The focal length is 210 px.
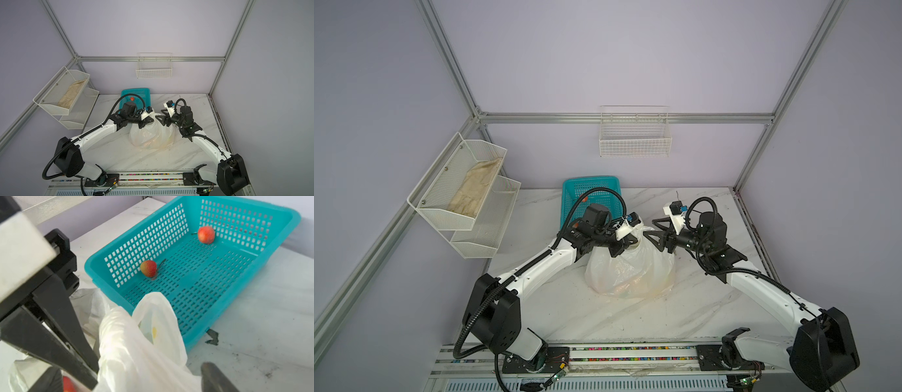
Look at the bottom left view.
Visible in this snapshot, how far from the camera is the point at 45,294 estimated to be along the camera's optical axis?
133mm

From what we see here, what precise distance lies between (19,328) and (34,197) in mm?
561

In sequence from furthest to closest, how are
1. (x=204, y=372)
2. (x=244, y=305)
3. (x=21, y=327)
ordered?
(x=244, y=305), (x=21, y=327), (x=204, y=372)

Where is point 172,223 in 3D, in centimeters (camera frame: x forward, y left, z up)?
(52.7, -3.7, 17.0)

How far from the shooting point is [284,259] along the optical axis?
482 mm

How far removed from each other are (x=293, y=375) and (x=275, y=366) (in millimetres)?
21

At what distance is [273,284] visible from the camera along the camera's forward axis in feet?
1.466

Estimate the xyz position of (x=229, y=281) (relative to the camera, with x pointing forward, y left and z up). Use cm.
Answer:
(46.2, -14.6, 2.8)

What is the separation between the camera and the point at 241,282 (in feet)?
1.061

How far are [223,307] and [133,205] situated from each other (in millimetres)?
598

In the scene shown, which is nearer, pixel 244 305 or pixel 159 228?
pixel 244 305

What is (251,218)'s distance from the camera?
1.522 feet

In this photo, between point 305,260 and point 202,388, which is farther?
point 305,260

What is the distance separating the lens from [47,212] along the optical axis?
0.489 metres

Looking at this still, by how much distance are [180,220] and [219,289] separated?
0.200 m

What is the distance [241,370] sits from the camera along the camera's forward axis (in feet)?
1.180

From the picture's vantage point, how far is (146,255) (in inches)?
19.94

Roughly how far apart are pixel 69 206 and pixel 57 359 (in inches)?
19.77

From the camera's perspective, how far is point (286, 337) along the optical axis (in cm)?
38.2

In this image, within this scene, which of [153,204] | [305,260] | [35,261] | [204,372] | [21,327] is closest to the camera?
[35,261]

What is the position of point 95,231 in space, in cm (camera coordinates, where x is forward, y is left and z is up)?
(69.4, 21.7, 20.6)

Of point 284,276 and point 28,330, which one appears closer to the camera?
point 28,330

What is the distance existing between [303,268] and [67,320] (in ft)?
1.570
